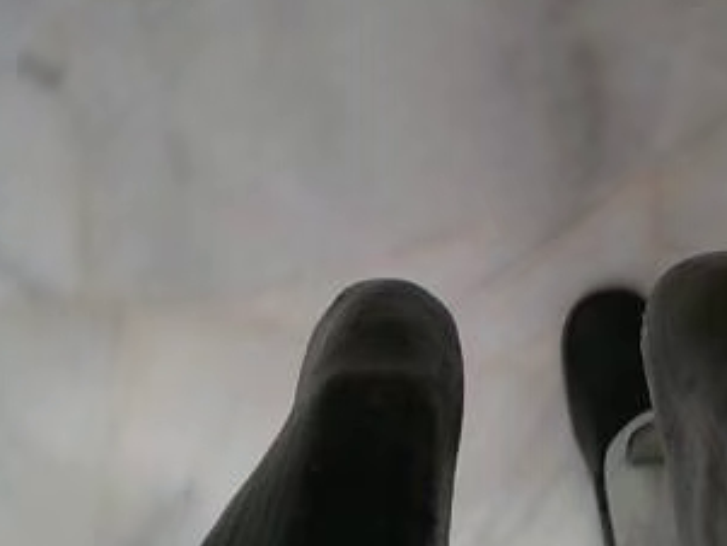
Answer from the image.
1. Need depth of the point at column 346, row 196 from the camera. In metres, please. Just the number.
0.66
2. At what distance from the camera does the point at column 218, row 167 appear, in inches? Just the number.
27
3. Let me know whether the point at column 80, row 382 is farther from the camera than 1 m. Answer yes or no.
no
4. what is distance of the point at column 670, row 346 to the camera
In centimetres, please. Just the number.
9
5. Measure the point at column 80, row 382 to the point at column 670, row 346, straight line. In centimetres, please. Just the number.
67
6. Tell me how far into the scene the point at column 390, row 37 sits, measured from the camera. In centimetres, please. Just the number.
65
